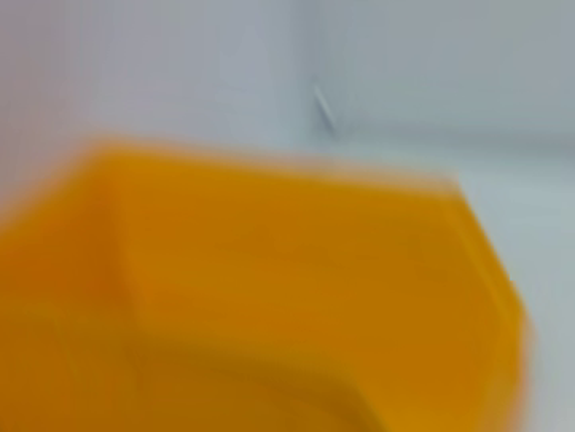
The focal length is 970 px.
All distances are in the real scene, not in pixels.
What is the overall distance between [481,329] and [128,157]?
0.189m

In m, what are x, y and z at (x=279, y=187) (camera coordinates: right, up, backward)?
(-0.004, 0.013, -0.454)

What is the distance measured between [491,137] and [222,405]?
0.369 meters

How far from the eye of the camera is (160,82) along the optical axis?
22.55 inches

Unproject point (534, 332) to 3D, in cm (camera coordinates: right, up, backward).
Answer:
(12.5, -5.9, -48.5)

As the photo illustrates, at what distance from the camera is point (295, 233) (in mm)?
464

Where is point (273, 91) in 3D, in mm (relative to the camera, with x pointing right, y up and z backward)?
(-10, 91, -719)

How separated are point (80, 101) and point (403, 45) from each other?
323 millimetres

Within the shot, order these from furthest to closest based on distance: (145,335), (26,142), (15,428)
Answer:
(26,142) → (15,428) → (145,335)

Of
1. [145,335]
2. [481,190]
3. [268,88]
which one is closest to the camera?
[145,335]

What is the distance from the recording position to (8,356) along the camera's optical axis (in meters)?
0.389

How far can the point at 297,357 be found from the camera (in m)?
0.329

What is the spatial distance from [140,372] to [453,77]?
0.453 m

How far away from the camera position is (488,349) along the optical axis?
441 millimetres

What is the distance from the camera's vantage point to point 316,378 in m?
0.329

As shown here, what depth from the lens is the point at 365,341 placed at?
0.471 metres

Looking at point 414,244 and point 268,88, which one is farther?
point 268,88

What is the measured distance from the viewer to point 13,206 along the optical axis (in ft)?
1.492

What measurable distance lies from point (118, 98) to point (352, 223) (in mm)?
159

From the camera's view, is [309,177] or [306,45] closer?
[309,177]

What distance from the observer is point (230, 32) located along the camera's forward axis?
25.86 inches

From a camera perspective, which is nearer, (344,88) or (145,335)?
(145,335)

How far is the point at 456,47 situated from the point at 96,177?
0.348 m
